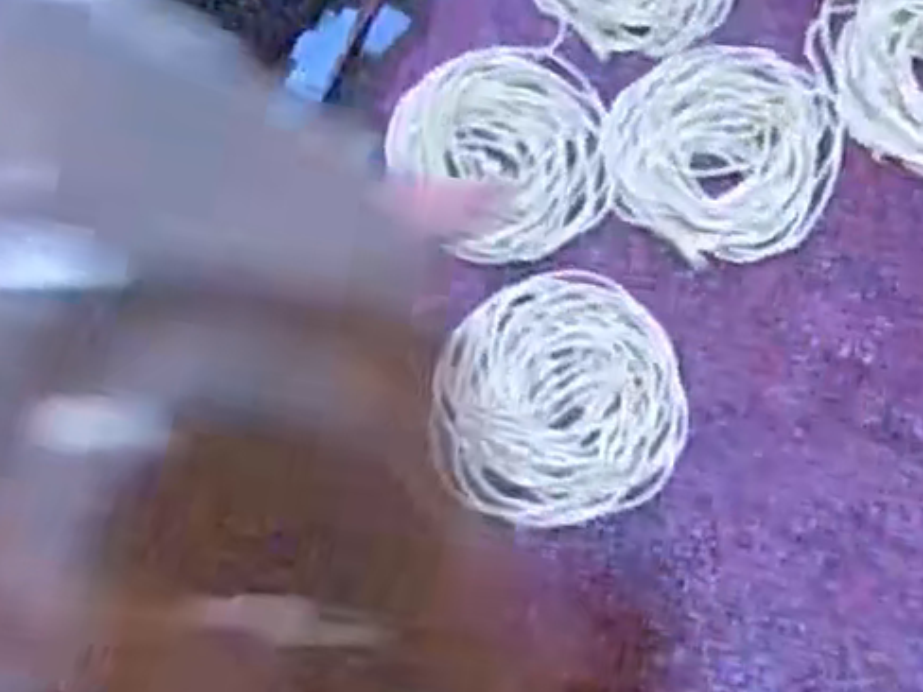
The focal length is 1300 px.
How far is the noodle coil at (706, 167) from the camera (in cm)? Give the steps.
Edge pixels: (599, 153), (841, 153)
Real size ≈ 8.0 cm
Size in the image = 841 − 599 = 242 px
Distance from the camera = focal length × real size ÷ size in the image = 1300 × 8.0 ÷ 242 = 43.0 cm
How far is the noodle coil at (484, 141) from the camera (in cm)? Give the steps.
Edge pixels: (386, 156), (602, 156)
Real size ≈ 7.2 cm
Size in the image = 602 − 386 = 216 px
Distance from the camera = focal length × real size ÷ size in the image = 1300 × 7.2 ÷ 216 = 43.3 cm
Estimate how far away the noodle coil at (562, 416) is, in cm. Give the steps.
Edge pixels: (562, 271), (562, 531)
Real size ≈ 7.9 cm
Size in the image = 531 − 271 = 260 px
Distance from the camera = focal length × real size ÷ size in the image = 1300 × 7.9 ÷ 260 = 39.5 cm
